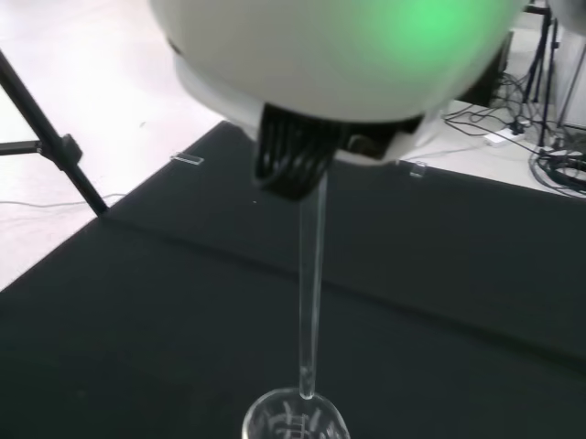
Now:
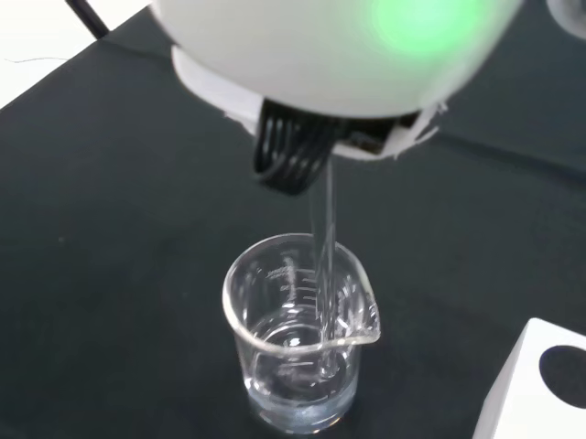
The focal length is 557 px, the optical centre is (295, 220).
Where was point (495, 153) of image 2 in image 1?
[422, 314]
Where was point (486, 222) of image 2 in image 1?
[420, 371]
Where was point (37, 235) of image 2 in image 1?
[60, 389]
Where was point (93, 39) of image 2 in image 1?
[93, 214]
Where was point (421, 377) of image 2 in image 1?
out of view
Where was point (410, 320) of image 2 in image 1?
out of view
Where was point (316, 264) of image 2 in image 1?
[303, 411]
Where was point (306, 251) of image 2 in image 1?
[297, 401]
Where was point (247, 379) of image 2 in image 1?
out of view
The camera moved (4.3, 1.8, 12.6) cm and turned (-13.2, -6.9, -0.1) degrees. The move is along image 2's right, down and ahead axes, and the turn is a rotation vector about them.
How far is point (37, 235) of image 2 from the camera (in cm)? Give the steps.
Same point in image 1: (60, 389)
Lens distortion: small
Corrected for the turn = (60, 389) rotated by (13.2, 6.9, 0.1) degrees = (143, 251)
Disparity in x = 143 − 37 = 106 px
Pixels from centre = 143 − 295 = -152 px
Depth = (focal length × move right − pixels from centre × move ahead) ÷ disparity = (557 × 4.3 − (-152) × 12.6) ÷ 106 = (2395.1 − (-1915.2)) ÷ 106 = 4310.3 ÷ 106 = 40.7 cm
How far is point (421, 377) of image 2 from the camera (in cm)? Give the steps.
Same point in image 1: out of view, so can't triangulate
Depth by eye ≈ 32.3 cm
